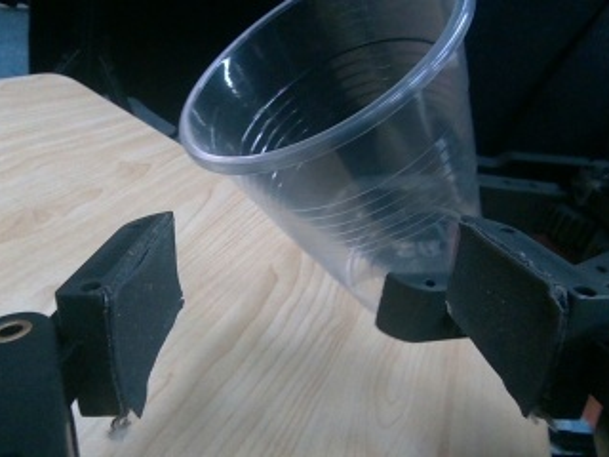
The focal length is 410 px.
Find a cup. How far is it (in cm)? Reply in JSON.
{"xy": [324, 115], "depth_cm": 13.3}
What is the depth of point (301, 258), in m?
0.380
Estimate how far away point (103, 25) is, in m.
1.243
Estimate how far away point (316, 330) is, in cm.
31.7
